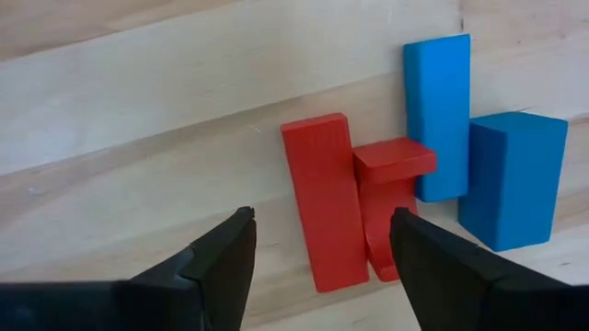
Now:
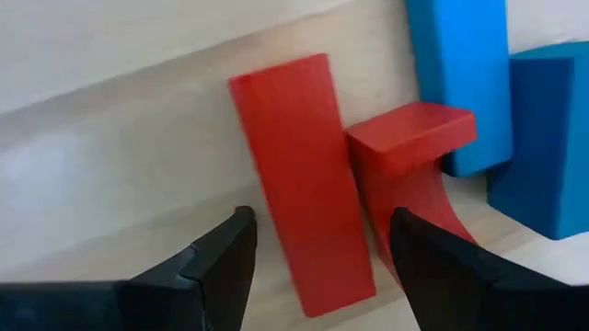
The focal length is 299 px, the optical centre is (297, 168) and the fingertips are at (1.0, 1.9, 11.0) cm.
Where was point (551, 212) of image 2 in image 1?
[494, 231]
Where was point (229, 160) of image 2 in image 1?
[274, 177]
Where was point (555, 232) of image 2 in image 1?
[495, 246]
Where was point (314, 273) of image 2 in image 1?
[327, 260]
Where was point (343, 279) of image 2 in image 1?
[347, 266]
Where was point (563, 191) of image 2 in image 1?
[500, 218]
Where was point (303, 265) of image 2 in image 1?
[320, 254]
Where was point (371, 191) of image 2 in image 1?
[364, 198]
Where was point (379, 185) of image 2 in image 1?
[369, 192]
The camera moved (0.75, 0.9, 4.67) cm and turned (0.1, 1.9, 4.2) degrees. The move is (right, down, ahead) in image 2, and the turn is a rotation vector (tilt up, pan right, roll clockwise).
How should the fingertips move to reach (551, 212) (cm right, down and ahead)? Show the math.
In image 1: (494, 231)
Lens distortion: small
Without the rotation = (494, 231) rotated by (-0.1, -1.9, -4.2) degrees = (484, 216)
Parallax in x = 484 - 551 = -67 px
Pixels from centre = 484 - 297 = 187 px
Depth = (focal length * move right - pixels from centre * move ahead) / parallax = (299 * 0.75 - 187 * 4.67) / (-67) = (224.25 - 873.29) / (-67) = -649.04 / (-67) = 9.7 cm
Right of the camera ≈ 8.4 cm
Down from the camera ≈ 1.5 cm
Offset = (right, down, depth) - fingertips = (8.4, 1.5, 9.7) - (1.0, 1.9, 11.0) = (7.4, -0.4, -1.3) cm
Between the fingers? no
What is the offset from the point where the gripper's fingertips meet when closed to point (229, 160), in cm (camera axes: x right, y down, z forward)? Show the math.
In image 1: (274, 177)
Lens distortion: small
Without the rotation = (274, 177) rotated by (-0.1, -1.9, -4.2) degrees = (265, 180)
Parallax in x = 265 - 229 = 36 px
Pixels from centre = 265 - 297 = -32 px
Depth = (focal length * move right - pixels from centre * move ahead) / parallax = (299 * 0.75 - (-32) * 4.67) / 36 = (224.25 - (-149.44)) / 36 = 373.69 / 36 = 10.4 cm
Right of the camera = (x - centre x) * depth / focal length = (229 - 297) * 10.4 / 299 = -2.4 cm
Down from the camera = (y - centre y) * depth / focal length = (160 - 168) * 10.4 / 299 = -0.3 cm
Offset = (right, down, depth) - fingertips = (-2.4, -0.3, 10.4) - (1.0, 1.9, 11.0) = (-3.4, -2.2, -0.6) cm
Between the fingers? no
